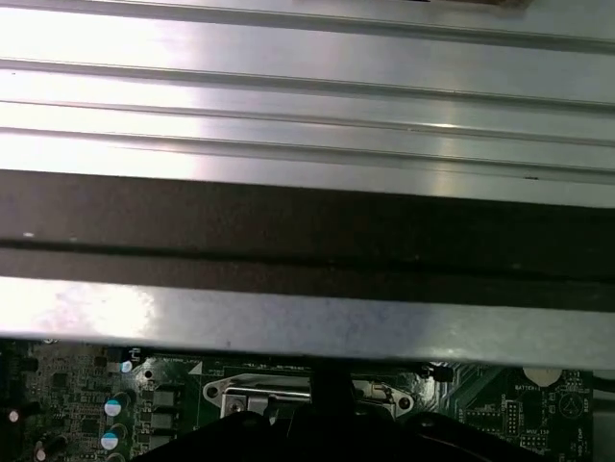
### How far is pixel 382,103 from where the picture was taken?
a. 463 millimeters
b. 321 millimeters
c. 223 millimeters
c.

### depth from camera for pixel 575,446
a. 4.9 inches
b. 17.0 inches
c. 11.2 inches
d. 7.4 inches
d.

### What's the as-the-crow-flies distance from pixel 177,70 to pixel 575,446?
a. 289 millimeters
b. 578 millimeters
a.

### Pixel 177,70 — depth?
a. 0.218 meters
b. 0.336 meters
a.

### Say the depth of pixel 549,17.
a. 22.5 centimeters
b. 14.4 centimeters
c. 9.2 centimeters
a.

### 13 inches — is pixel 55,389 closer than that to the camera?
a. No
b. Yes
b.

